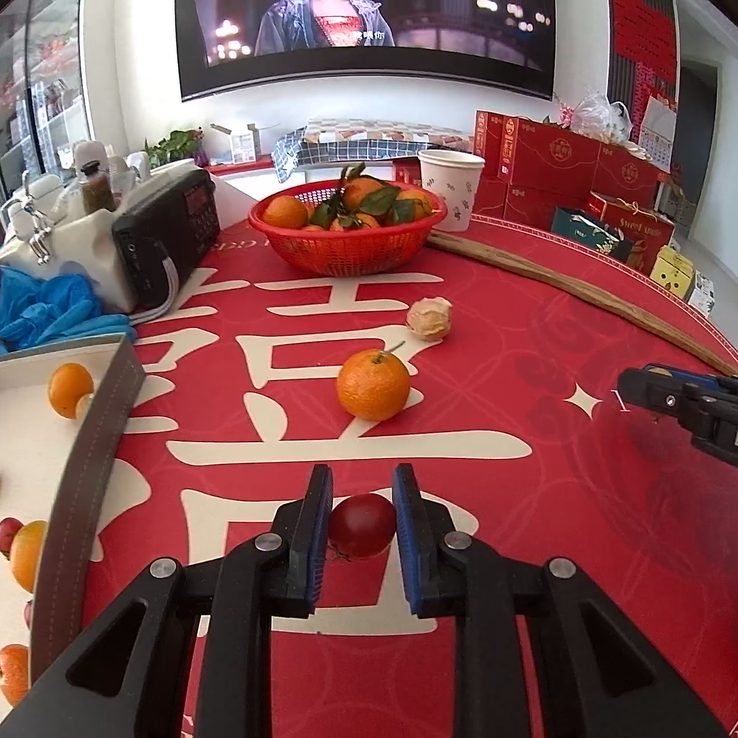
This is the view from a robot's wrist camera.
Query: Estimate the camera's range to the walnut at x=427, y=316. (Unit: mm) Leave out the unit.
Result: 202
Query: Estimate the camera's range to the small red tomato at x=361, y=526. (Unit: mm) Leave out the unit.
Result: 103
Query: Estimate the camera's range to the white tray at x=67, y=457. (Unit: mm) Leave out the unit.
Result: 115
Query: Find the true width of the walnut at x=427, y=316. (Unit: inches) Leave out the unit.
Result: 1.1
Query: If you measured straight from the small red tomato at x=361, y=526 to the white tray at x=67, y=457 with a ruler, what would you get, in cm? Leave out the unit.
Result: 13.4
